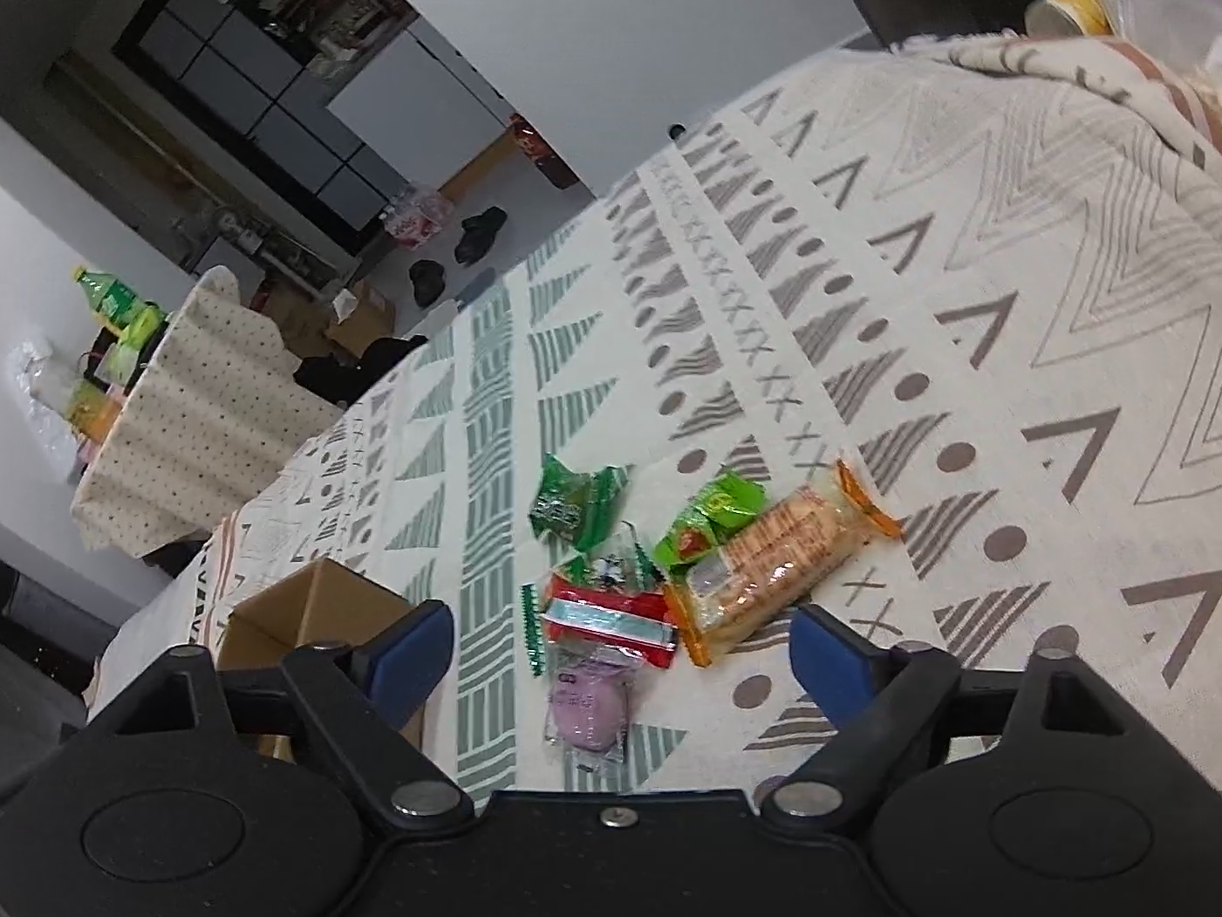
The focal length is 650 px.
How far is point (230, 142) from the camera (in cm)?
265.8
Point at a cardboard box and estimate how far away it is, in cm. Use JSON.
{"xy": [313, 605], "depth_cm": 34.5}
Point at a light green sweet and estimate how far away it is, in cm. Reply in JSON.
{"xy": [710, 522], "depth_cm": 29.5}
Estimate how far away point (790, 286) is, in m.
0.37
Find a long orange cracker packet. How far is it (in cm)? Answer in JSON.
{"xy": [775, 561], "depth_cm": 26.0}
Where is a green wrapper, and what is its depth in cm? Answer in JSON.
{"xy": [575, 500], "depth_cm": 36.8}
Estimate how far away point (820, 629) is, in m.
0.11
